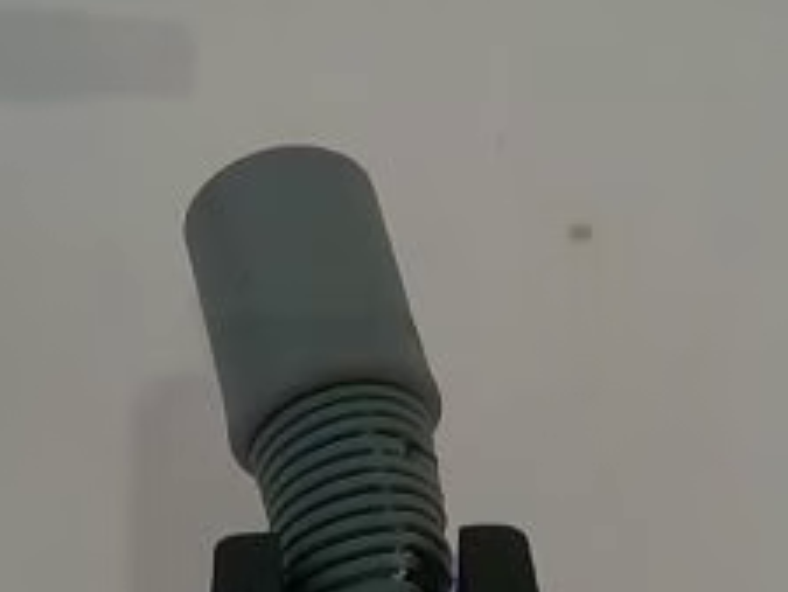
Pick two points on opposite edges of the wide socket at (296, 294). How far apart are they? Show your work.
Physical size ≈ 2.8 cm
Endpoints: (204, 321), (397, 267)
Apparent size = √((397 − 204)² + (321 − 267)²) = 200 px
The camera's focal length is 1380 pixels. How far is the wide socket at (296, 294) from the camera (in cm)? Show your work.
Depth = focal length × physical size / apparent size = 1380 × 2.8 / 200 = 19.3 cm
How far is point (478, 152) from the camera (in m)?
0.30
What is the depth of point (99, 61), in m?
0.32
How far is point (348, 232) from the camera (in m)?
0.19
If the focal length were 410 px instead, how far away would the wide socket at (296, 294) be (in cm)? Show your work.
Depth = focal length × physical size / apparent size = 410 × 2.8 / 200 = 5.7 cm
